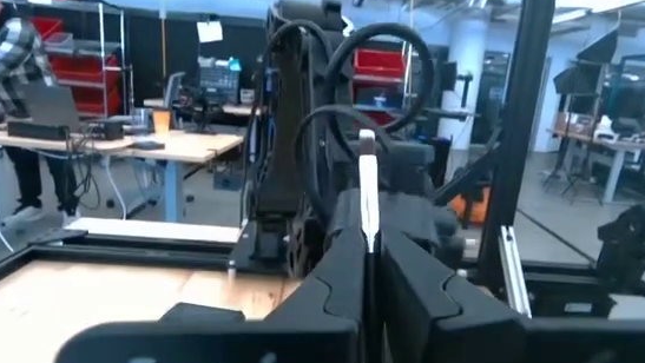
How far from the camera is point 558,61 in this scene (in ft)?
14.168

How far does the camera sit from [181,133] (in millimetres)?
2284

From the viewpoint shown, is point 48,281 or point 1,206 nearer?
point 48,281

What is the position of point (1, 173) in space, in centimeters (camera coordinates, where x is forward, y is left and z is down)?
(266.9, 218.8, -5.2)

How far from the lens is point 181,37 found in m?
4.360

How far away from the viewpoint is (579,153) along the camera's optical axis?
4.060 metres

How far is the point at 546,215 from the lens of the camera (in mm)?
3425

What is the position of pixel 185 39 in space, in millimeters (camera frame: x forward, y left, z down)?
(4365, 1543, -1609)

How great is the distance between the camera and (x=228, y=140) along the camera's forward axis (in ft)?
7.181

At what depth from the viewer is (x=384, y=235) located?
0.320ft

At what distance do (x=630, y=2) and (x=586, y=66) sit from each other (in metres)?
0.748

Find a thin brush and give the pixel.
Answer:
(367,196)

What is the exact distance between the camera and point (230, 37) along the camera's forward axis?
4.374 m

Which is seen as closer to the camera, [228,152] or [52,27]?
[228,152]

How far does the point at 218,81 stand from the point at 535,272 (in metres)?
4.111

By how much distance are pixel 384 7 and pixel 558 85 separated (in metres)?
2.180

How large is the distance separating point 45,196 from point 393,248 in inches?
141.50

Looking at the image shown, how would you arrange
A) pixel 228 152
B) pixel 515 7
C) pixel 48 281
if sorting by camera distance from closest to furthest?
pixel 48 281
pixel 228 152
pixel 515 7

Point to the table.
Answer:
[198,144]
